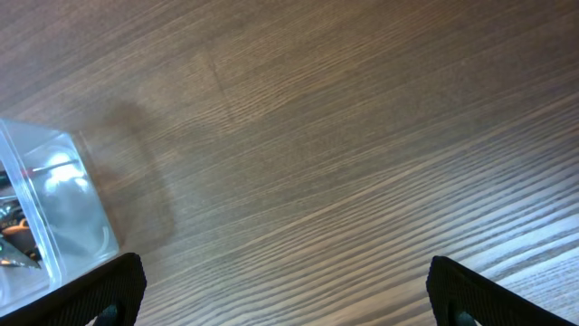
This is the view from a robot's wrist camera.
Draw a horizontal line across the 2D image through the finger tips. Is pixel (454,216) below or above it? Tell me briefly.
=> Pixel (454,216) appears above the finger tips in the 2D image.
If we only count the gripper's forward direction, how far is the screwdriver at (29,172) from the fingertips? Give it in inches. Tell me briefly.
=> Still 6.3 in.
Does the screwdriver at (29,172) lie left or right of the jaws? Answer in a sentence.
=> I'd say left.
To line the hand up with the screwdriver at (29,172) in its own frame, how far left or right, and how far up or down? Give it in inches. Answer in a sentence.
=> Shift 9.2 in to the left and 1.8 in down.
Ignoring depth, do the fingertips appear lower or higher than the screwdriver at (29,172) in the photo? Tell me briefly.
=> The fingertips are lower in the photo.
